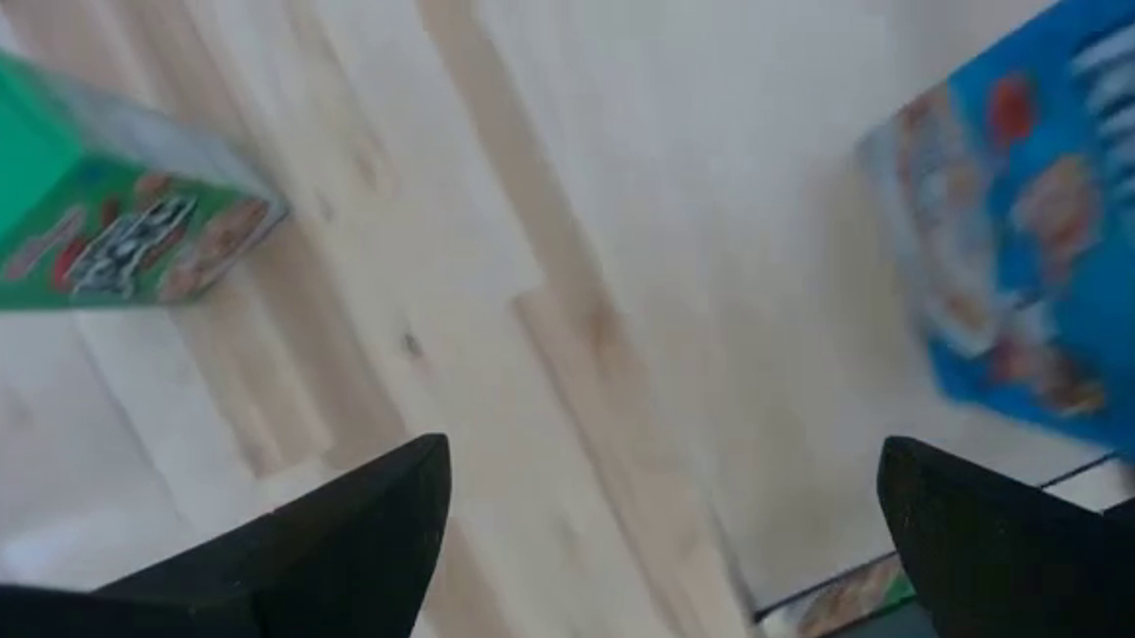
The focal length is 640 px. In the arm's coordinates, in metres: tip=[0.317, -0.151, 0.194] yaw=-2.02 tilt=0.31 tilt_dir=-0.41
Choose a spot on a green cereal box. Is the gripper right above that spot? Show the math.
Green cereal box: pixel (126, 204)
Spot straight below the gripper: (655, 421)
Gap right in the picture ≈ -0.177 m
Gap up in the picture ≈ 0.066 m
Picture right, in the arm's axes = (cos(yaw), sin(yaw)) = (cos(-2.02), sin(-2.02)) = (-0.434, -0.901)
Picture up, in the arm's axes = (-sin(yaw), cos(yaw)) = (0.901, -0.434)
Move = gap right · picture right + gap up · picture up = -0.177 · (-0.434, -0.901) + 0.066 · (0.901, -0.434) = (0.136, 0.131) m
Goal = tip + move = (0.317, -0.151) + (0.136, 0.131) = (0.453, -0.020) m
Distance to move = √(0.136² + 0.131²) = 0.189 m
Lined up (within 0.02 m)? 0.189 ≥ 0.02, so no
